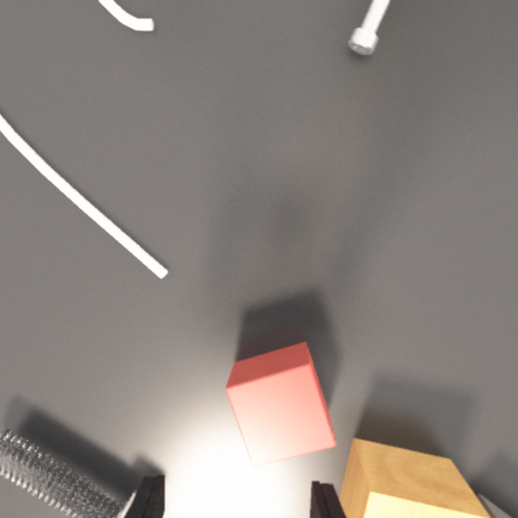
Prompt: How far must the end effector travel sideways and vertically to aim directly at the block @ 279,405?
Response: 1.4 cm right, 1.0 cm up

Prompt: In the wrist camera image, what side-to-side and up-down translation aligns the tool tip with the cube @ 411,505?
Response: 5.5 cm right, 1.8 cm down

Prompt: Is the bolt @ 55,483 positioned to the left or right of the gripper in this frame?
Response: left

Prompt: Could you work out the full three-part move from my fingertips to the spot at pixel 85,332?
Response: 6.4 cm left, 2.6 cm up, 7.3 cm forward

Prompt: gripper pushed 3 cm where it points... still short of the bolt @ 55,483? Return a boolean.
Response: true

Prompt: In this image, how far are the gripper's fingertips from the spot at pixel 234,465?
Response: 7.4 cm

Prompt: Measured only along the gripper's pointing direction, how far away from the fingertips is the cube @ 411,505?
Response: 2.5 cm

